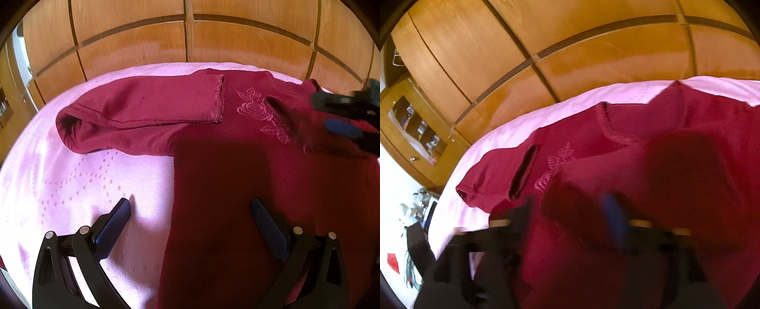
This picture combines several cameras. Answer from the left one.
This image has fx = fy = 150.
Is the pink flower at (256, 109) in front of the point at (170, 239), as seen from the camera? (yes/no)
No
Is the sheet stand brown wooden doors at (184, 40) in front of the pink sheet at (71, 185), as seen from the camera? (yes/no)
No
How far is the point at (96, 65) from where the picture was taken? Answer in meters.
Estimated at 0.335 meters.
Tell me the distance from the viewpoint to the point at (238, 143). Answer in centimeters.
Somewhere near 12.3 centimeters.
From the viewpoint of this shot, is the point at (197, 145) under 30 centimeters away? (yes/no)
Yes
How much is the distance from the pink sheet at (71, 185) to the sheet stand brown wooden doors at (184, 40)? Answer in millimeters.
417 millimeters or so.
